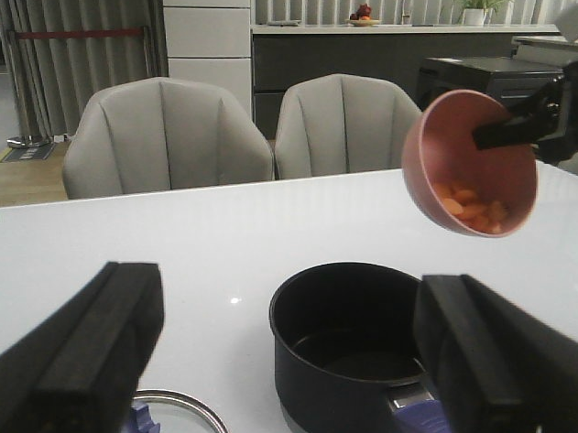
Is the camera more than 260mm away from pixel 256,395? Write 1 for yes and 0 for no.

1

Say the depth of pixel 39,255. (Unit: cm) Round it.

About 68cm

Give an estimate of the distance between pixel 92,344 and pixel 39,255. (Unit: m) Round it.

About 0.68m

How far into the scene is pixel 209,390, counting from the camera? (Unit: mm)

About 453mm

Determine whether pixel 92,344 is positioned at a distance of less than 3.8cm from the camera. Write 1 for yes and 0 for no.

0

